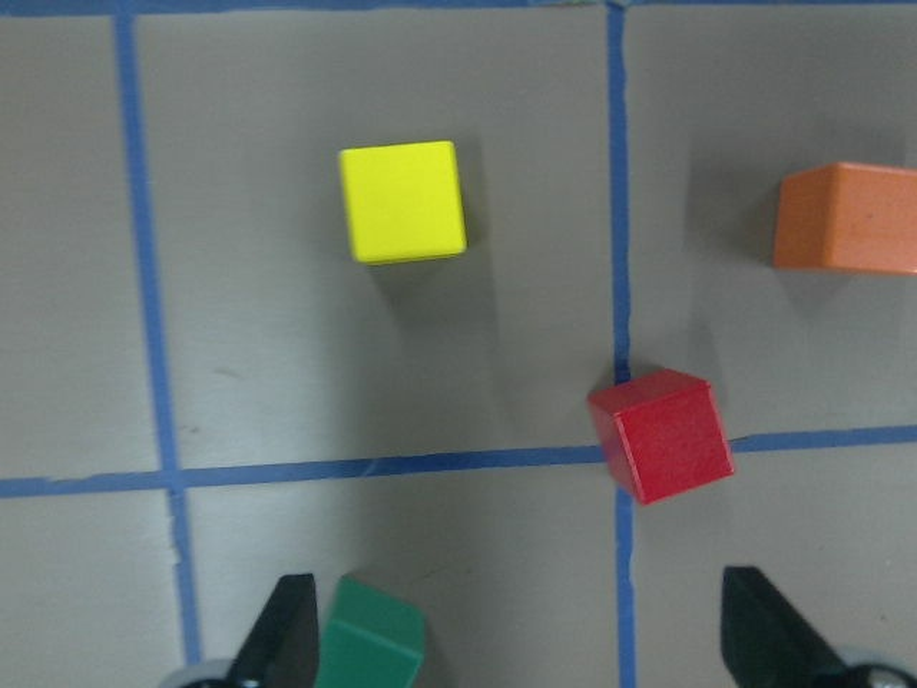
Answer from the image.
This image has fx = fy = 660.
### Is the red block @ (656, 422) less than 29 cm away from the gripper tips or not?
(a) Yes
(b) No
a

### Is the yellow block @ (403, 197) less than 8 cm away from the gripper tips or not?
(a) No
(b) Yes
a

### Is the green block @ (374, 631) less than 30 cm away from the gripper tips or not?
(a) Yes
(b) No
a

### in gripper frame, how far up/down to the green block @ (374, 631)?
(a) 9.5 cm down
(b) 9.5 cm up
a

